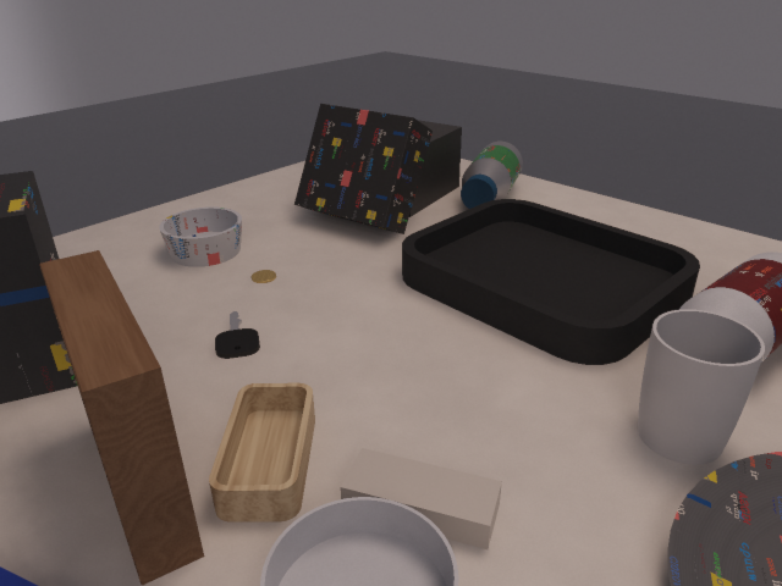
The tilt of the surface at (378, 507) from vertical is 2 deg.
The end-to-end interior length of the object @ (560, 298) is 16 cm.
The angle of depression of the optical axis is 29 deg.
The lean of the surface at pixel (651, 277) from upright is 90 deg.
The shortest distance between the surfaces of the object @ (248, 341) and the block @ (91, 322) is 6 cm.
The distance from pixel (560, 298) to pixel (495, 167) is 18 cm.
